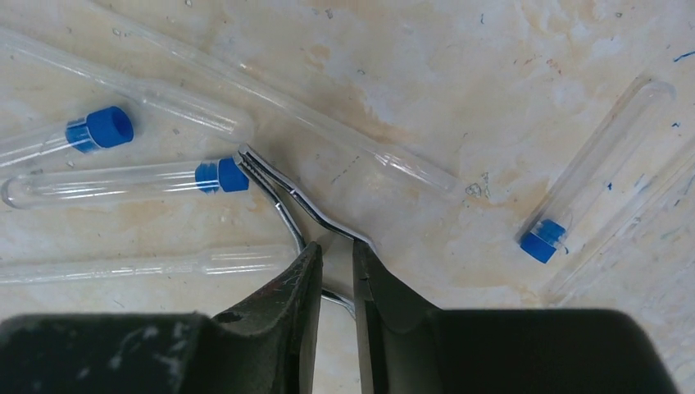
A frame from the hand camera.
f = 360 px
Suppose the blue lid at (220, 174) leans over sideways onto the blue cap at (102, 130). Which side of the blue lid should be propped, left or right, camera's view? left
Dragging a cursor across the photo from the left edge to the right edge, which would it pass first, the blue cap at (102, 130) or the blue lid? the blue cap
